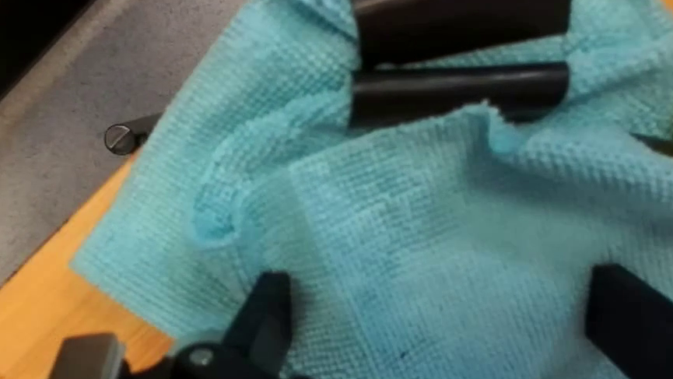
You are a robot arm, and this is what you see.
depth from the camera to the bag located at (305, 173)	bag not found
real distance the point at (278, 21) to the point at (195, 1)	0.589 m
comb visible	false
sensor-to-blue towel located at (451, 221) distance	0.149 m
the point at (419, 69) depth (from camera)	0.136 m
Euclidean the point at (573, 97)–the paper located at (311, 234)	no paper in this image
